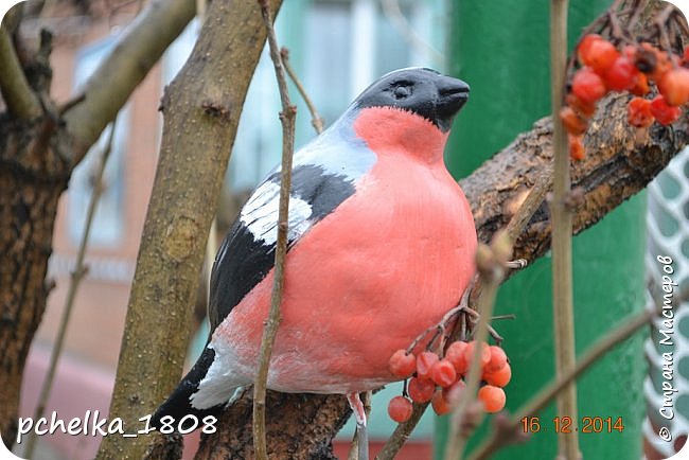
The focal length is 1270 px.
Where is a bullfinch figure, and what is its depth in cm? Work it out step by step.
Pixel: (343, 252)
Edge pixels: (204, 414), (464, 84)
Size in the image = √((464 − 204)² + (414 − 84)²) = 420 px
True size ≈ 13.5 cm
Distance from the camera = focal length × true size ÷ size in the image = 1270 × 13.5 ÷ 420 = 40.8 cm
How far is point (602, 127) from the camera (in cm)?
54.5
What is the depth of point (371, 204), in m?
0.40
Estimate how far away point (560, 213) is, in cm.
31.5
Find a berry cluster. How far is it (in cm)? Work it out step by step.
Pixel: (624, 78)
Edge pixels: (566, 100), (688, 69)
Size in the image = √((688 − 566)² + (100 − 69)²) = 126 px
True size ≈ 3.2 cm
Distance from the camera = focal length × true size ÷ size in the image = 1270 × 3.2 ÷ 126 = 32.3 cm
